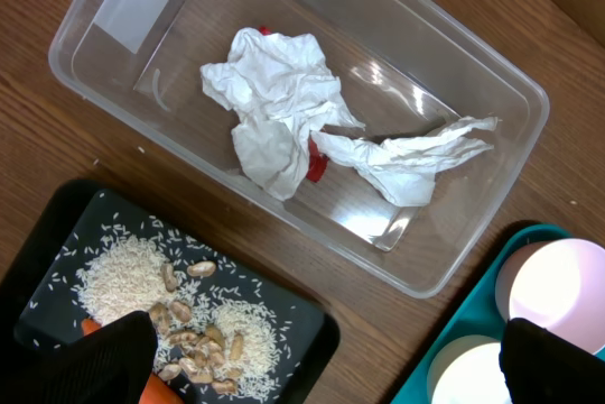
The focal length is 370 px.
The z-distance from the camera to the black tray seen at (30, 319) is 0.330m.
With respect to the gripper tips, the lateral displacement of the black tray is 0.274m to the left.
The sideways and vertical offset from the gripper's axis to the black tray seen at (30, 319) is 0.274m to the left and 0.169m down.
